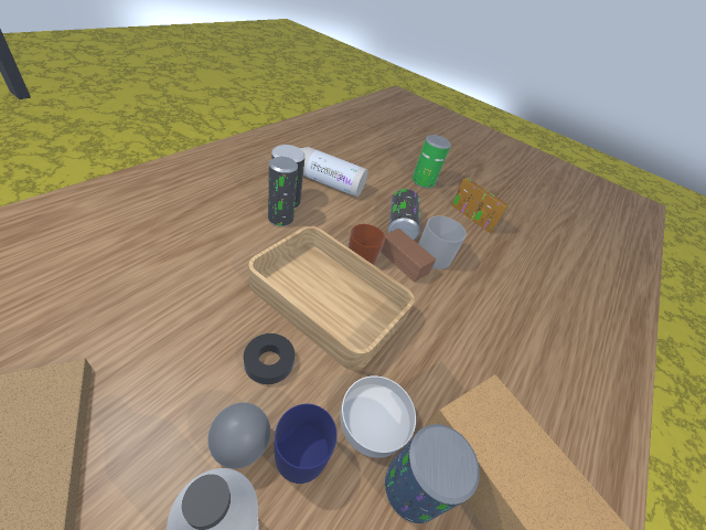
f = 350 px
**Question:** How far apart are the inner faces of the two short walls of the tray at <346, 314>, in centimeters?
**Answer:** approximately 23.8 cm

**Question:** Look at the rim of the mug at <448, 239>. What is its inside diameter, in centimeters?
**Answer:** approximately 7.6 cm

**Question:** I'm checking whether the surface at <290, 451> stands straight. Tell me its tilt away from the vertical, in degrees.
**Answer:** approximately 90°

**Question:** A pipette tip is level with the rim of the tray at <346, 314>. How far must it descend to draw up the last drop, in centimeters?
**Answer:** approximately 4.3 cm

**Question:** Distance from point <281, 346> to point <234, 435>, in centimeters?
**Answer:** approximately 15.4 cm

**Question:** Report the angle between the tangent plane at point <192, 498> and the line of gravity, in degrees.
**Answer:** approximately 90°

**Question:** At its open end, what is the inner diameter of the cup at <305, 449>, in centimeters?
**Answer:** approximately 6.7 cm

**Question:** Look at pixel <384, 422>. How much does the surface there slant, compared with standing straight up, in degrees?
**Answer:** approximately 90°

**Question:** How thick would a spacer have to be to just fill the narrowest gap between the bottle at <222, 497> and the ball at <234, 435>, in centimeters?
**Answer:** approximately 2.5 cm

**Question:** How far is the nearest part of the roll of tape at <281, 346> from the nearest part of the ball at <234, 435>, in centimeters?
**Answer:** approximately 4.7 cm

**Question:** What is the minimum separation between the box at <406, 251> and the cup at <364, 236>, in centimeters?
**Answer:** approximately 1.0 cm

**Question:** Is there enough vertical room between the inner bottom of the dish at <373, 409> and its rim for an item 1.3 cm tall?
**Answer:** yes

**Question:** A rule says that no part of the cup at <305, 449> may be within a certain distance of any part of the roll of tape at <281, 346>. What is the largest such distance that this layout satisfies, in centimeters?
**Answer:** approximately 6.6 cm

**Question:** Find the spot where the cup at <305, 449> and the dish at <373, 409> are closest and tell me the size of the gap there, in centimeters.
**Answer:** approximately 2.3 cm

